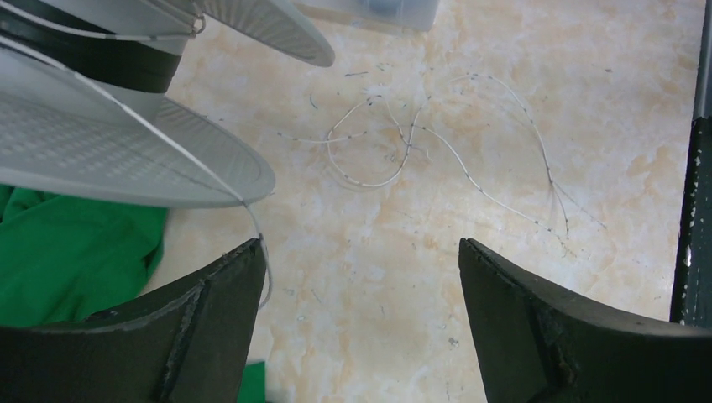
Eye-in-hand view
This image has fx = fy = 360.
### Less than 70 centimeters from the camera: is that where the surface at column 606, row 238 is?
Yes.

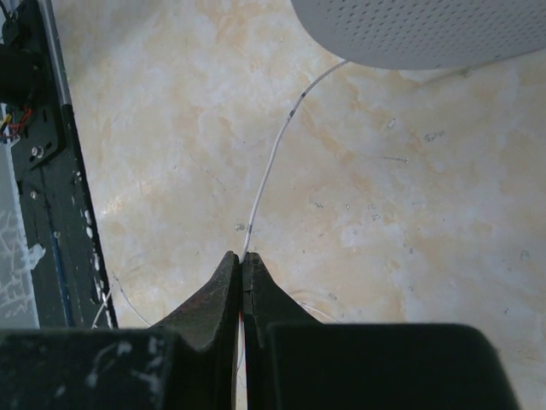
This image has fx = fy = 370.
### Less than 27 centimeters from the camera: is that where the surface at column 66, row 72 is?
No.

